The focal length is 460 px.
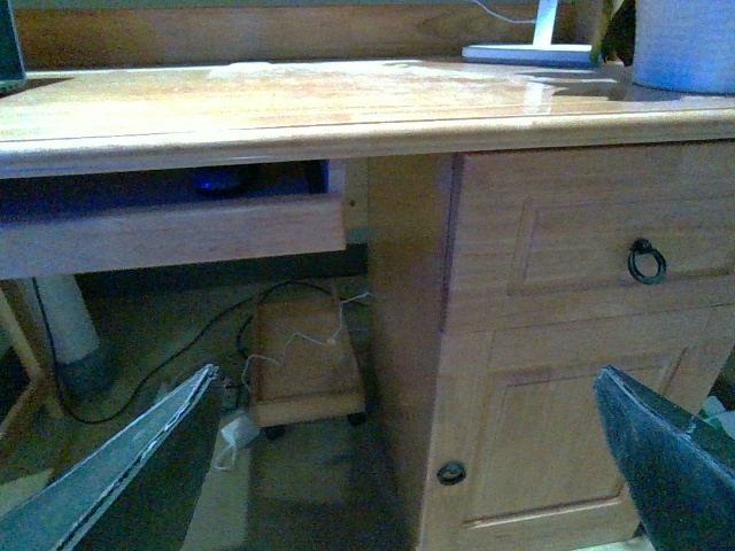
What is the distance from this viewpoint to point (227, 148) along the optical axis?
339 mm

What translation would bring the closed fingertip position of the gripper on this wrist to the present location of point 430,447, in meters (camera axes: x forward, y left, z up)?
(0.497, -0.074, -0.195)

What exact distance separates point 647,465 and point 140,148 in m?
0.35

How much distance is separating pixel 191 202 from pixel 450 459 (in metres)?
0.47

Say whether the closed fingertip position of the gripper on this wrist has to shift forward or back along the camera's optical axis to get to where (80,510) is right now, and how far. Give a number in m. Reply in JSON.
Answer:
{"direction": "back", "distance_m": 0.039}

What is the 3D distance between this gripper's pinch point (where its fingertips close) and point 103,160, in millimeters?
321

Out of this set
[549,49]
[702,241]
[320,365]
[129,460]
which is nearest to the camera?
[129,460]

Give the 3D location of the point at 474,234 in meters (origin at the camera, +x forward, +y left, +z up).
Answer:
(0.432, -0.101, 0.044)

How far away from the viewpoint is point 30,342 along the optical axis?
108.6 cm

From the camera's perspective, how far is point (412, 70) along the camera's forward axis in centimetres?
65.1

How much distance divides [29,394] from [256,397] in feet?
1.94

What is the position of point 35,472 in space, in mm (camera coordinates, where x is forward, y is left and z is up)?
(1009, 741, -427)

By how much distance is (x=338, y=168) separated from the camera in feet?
1.23

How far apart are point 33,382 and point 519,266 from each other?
3.970 feet

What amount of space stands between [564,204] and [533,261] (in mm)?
62

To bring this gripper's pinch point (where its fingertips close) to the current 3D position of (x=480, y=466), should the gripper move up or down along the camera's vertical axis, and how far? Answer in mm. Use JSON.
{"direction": "down", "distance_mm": 236}

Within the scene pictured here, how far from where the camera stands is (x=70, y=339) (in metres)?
1.16

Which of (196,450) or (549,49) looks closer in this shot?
(196,450)

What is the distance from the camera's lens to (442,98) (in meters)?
0.45

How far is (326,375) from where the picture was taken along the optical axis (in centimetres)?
107.6

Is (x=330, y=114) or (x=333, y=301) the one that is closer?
(x=330, y=114)

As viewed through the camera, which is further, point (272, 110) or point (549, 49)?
point (549, 49)

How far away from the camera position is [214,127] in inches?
13.77

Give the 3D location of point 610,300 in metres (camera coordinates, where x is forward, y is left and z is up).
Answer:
(0.505, -0.269, -0.021)

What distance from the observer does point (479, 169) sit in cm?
39.5

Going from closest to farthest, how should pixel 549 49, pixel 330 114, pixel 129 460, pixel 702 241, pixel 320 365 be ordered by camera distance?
pixel 129 460, pixel 330 114, pixel 702 241, pixel 549 49, pixel 320 365

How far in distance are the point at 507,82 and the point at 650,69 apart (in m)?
0.15
